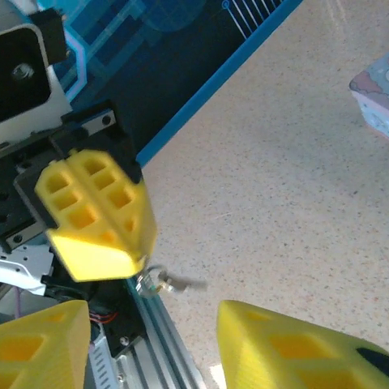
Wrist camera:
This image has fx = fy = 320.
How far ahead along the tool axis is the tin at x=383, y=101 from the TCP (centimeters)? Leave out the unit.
27.9
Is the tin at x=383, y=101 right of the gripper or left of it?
right
